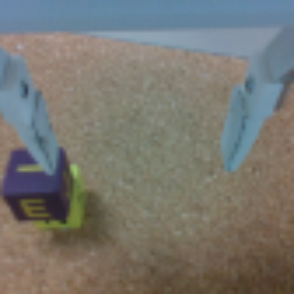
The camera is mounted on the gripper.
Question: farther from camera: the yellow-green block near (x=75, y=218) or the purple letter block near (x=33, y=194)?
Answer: yellow-green block

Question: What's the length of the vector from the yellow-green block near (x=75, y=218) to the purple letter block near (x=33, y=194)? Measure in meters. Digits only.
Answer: 0.061

